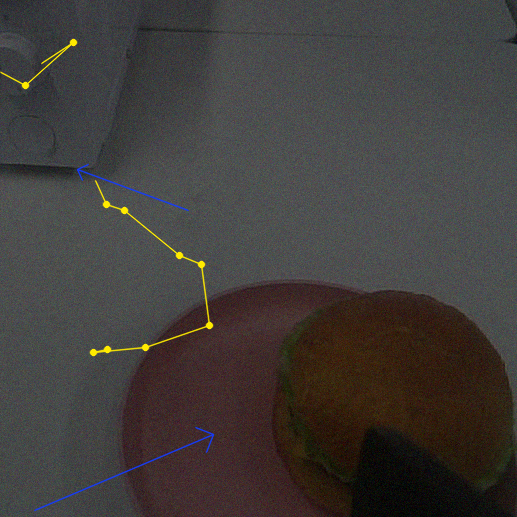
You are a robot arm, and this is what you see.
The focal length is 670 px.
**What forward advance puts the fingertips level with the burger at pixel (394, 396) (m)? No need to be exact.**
0.14

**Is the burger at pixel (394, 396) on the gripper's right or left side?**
right

